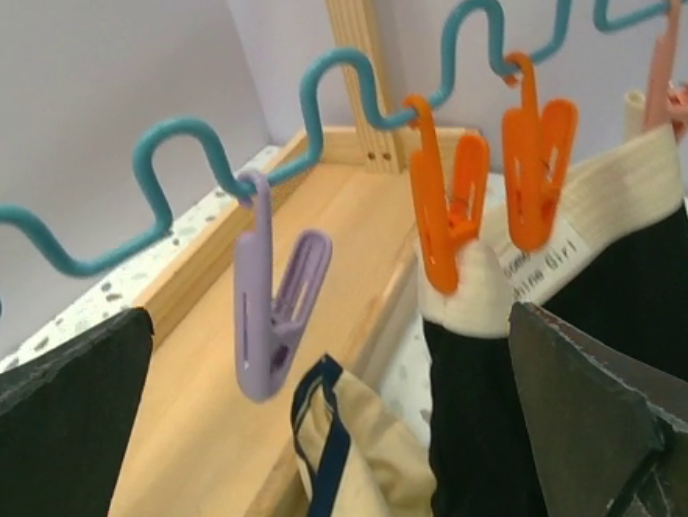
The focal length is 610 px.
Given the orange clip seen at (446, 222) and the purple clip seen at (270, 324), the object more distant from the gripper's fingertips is the orange clip.
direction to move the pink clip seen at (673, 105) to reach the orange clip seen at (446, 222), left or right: left
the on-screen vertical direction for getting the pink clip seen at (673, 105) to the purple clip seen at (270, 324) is down
